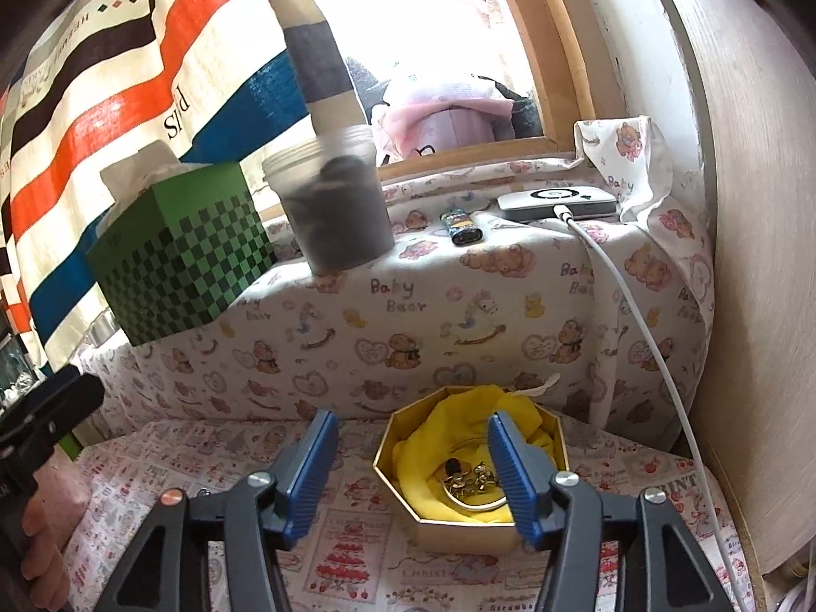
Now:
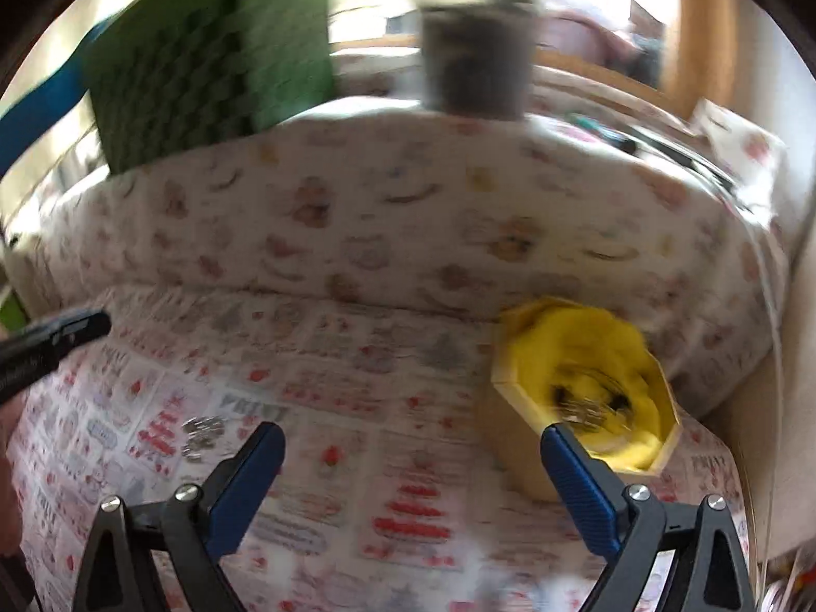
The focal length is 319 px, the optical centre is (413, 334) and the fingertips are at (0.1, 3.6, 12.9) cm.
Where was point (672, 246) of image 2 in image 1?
[540, 304]
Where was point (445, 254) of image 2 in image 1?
[361, 374]
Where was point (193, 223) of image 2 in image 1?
[199, 376]
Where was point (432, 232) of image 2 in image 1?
[344, 362]
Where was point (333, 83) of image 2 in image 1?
[273, 250]
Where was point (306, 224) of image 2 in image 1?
[267, 372]
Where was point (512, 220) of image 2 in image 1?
[392, 339]
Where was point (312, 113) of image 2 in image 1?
[247, 294]
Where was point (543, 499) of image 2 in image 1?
[435, 551]
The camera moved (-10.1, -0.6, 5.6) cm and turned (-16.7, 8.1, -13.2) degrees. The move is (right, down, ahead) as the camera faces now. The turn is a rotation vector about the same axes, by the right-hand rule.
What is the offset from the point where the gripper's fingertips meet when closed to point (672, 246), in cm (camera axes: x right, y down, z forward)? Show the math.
In image 1: (540, 304)
Lens distortion: too large to triangulate
Depth ≈ 15.2 cm
Right of the camera ≈ 17.0 cm
Down from the camera ≈ -5.8 cm
Offset = (right, down, depth) − fingertips = (17.0, -5.8, 15.2) − (0.1, 3.6, 12.9) = (16.9, -9.4, 2.3) cm
Between the fingers? no
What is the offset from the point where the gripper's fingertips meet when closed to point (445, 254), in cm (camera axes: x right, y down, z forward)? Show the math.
In image 1: (361, 374)
Lens distortion: small
Without the rotation = (361, 374) rotated by (16.7, -8.1, 13.2) degrees = (315, 262)
Shift in x = 315 − 445 = -130 px
Pixels from centre = 315 − 413 = -98 px
Depth = (focal length × move right − pixels from centre × move ahead) / shift = (319 × (-10.1) − (-98) × 5.6) / (-130) = (-3221.9 − (-548.8)) / (-130) = -2673.1 / (-130) = 20.6 cm
Right of the camera ≈ 2.1 cm
Down from the camera ≈ -5.3 cm
Offset = (right, down, depth) − fingertips = (2.1, -5.3, 20.6) − (0.1, 3.6, 12.9) = (2.0, -8.9, 7.7) cm
Between the fingers? no
